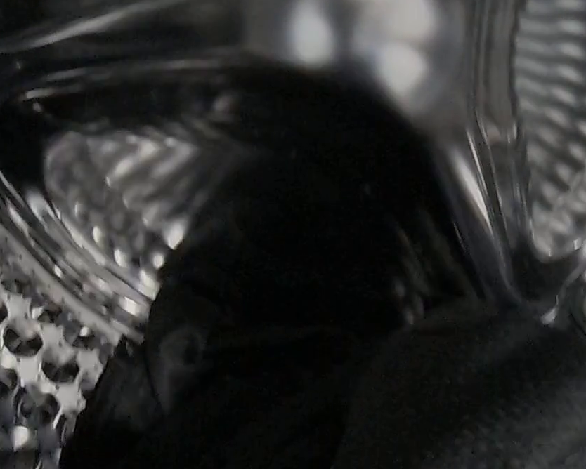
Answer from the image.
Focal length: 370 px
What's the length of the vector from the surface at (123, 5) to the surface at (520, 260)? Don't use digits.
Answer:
eleven inches
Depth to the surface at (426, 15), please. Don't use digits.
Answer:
six inches
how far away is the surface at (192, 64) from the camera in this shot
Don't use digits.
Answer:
seven inches
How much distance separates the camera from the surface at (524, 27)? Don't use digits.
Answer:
six inches
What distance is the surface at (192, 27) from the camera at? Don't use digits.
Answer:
seven inches
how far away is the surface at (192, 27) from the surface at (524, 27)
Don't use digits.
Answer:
seven inches
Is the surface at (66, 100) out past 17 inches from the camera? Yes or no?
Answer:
no
